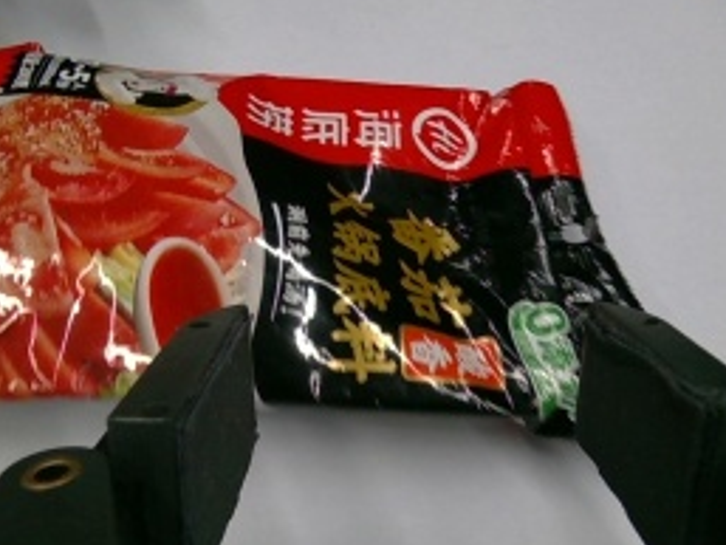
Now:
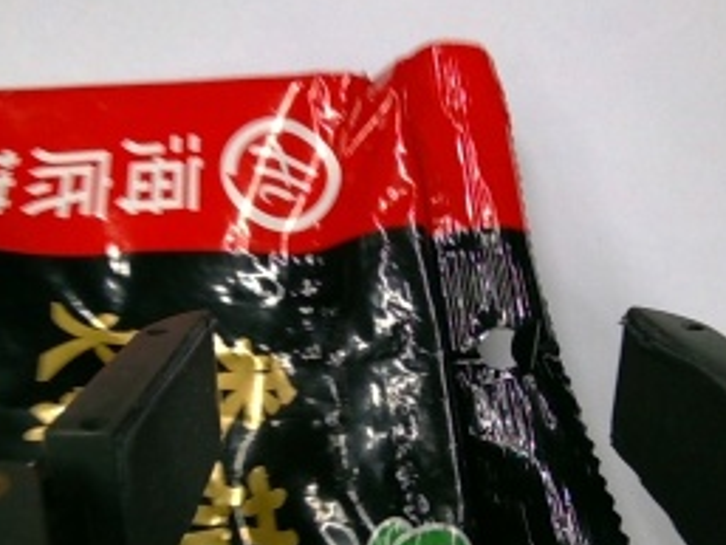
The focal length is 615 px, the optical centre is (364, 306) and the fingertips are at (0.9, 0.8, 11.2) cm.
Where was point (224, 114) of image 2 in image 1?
[411, 103]
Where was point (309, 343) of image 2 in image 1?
[466, 223]
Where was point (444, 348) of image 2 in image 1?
[543, 231]
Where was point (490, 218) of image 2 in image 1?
[562, 172]
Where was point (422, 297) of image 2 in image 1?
[527, 206]
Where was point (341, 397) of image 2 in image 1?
[485, 250]
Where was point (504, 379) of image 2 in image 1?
[575, 248]
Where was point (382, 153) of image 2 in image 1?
[500, 134]
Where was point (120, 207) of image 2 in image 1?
[356, 142]
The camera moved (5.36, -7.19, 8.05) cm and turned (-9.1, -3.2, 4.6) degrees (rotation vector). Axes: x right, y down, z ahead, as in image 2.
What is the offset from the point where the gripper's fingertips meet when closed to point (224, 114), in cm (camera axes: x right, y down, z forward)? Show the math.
Same point in image 1: (411, 103)
Lens distortion: small
Without the rotation = (411, 103) rotated by (9.1, 3.2, -4.6) degrees = (428, -19)
Disparity in x = 428 - 224 = 204 px
Pixels from centre = 428 - 364 = 64 px
Depth = (focal length · move right - pixels from centre · move ahead) / disparity = (615 · 5.36 - 64 · 8.05) / 204 = (3296.4 - 515.2) / 204 = 2781.2 / 204 = 13.6 cm
Right of the camera = (x - centre x) · depth / focal length = (224 - 364) · 13.6 / 615 = -3.1 cm
Down from the camera = (y - centre y) · depth / focal length = (114 - 306) · 13.6 / 615 = -4.2 cm
Offset = (right, down, depth) - fingertips = (-3.1, -4.2, 13.6) - (0.9, 0.8, 11.2) = (-4.0, -5.0, 2.4) cm
Between the fingers? no
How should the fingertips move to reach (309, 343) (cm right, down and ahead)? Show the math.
Same point in image 1: (466, 223)
Lens distortion: small
Without the rotation = (466, 223) rotated by (9.1, 3.2, -4.6) degrees = (495, 109)
Disparity in y = 109 - 343 = -234 px
Pixels from centre = 109 - 306 = -197 px
Depth = (focal length · move down - pixels from centre · move ahead) / disparity = (615 · (-7.19) - (-197) · 8.05) / (-234) = (-4421.85 - (-1585.85)) / (-234) = -2836 / (-234) = 12.1 cm
Right of the camera = (x - centre x) · depth / focal length = (309 - 364) · 12.1 / 615 = -1.1 cm
Down from the camera = (y - centre y) · depth / focal length = (343 - 306) · 12.1 / 615 = 0.7 cm
Offset = (right, down, depth) - fingertips = (-1.1, 0.7, 12.1) - (0.9, 0.8, 11.2) = (-2.0, -0.1, 0.9) cm
Between the fingers? maybe
